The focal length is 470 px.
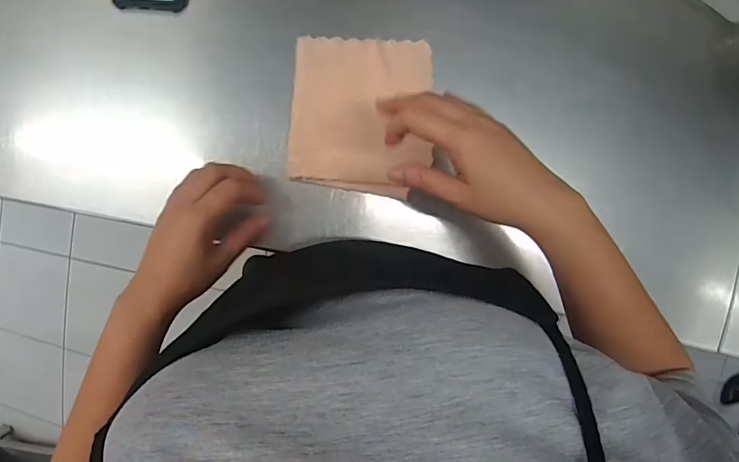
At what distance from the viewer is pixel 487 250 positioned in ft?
1.420

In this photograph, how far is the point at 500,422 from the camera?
16.4 cm

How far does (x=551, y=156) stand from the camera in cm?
65.3

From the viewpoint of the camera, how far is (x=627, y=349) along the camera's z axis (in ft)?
0.915

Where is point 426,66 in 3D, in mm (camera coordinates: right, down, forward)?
(57, -155, 425)

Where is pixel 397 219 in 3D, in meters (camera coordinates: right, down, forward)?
(0.027, -0.011, 0.450)

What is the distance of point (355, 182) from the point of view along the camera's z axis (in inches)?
16.60

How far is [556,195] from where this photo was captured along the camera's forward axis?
298mm

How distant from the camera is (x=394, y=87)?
1.381 ft

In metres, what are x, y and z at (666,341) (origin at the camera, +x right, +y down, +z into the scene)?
(0.225, 0.073, 0.293)

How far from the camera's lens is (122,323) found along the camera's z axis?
12.24 inches

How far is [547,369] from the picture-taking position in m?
0.180
